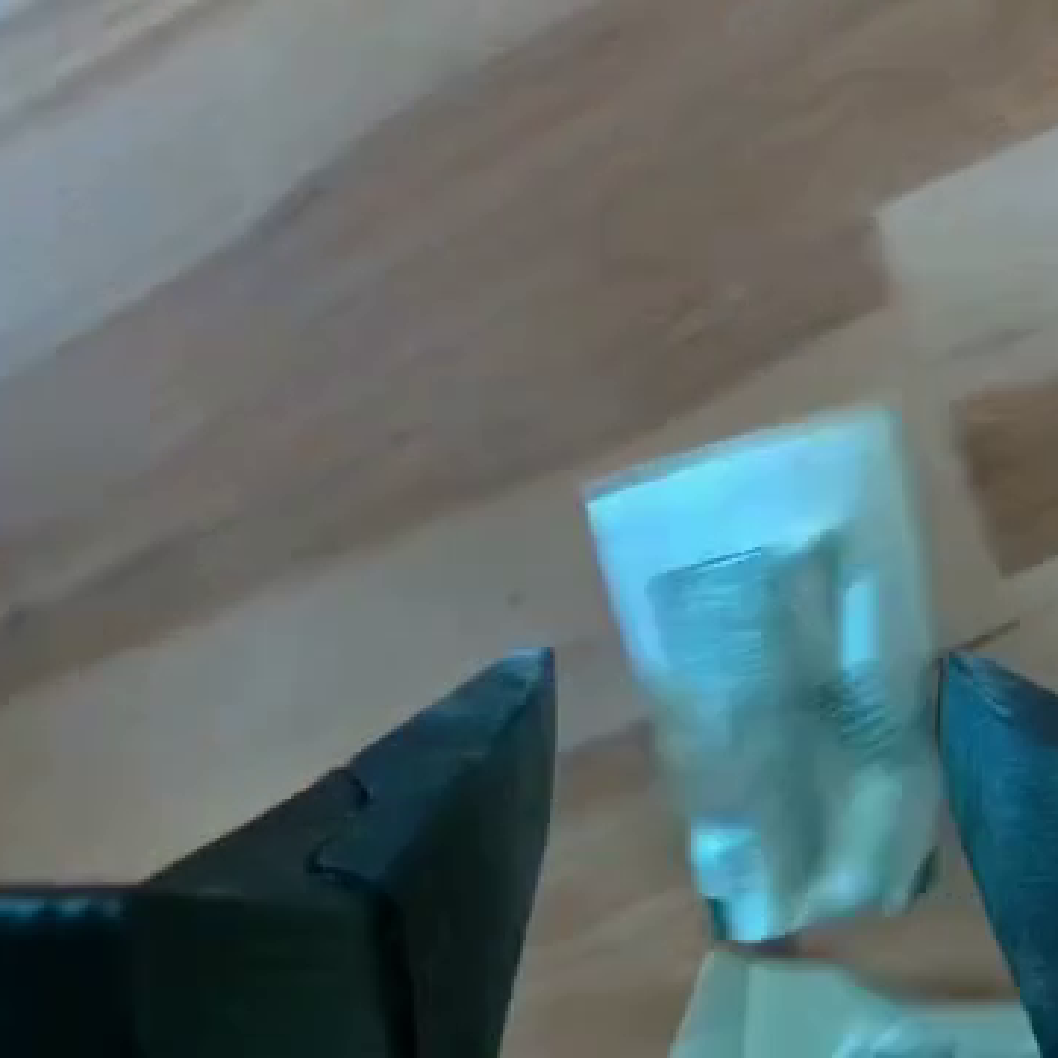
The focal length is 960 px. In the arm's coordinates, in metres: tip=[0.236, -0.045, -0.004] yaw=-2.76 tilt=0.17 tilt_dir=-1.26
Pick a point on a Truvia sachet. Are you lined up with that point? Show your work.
Truvia sachet: pixel (756, 533)
Spot straight below the gripper: (761, 702)
Error right in the image ≈ -0.002 m
Error up in the image ≈ 0.020 m
Image right, in the arm's axes = (cos(yaw), sin(yaw)) = (cos(-2.76), sin(-2.76)) = (-0.928, -0.372)
Image up, in the arm's axes = (-sin(yaw), cos(yaw)) = (0.372, -0.928)
Move = error right × image right + error up × image up = -0.002 × (-0.928, -0.372) + 0.020 × (0.372, -0.928) = (0.009, -0.018) m
Target = tip + move = (0.236, -0.045) + (0.009, -0.018) = (0.245, -0.063) m
Length of the move = √(0.009² + (-0.018)²) = 0.02012 m
Lined up (within 0.02 m)? 0.02012 ≥ 0.02, so no
